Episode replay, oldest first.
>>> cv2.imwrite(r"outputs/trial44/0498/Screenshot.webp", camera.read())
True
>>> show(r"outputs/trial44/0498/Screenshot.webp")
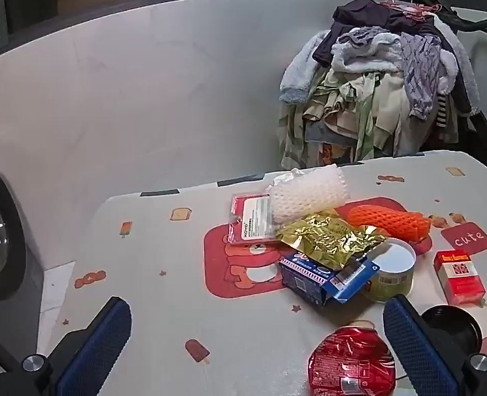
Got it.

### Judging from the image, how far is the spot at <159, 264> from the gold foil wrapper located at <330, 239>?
27.8 cm

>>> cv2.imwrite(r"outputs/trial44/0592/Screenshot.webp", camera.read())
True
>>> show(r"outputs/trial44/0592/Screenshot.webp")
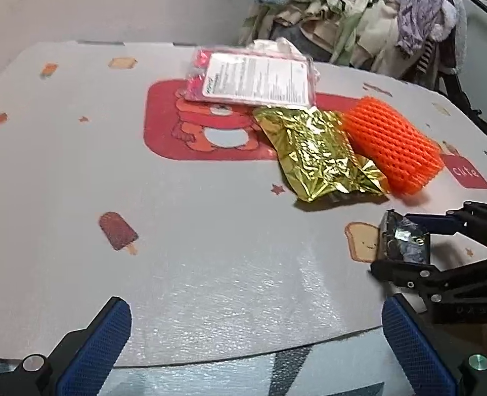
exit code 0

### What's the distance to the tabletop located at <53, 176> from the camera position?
23.6 cm

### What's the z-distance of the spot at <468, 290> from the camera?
15.4 cm

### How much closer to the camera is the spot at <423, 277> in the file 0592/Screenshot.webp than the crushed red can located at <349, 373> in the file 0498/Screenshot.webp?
8.4 cm

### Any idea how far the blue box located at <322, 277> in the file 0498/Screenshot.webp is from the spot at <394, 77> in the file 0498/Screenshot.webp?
83.5 cm

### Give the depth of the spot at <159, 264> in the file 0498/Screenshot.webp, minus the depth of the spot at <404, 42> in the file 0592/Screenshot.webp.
-24.5 cm

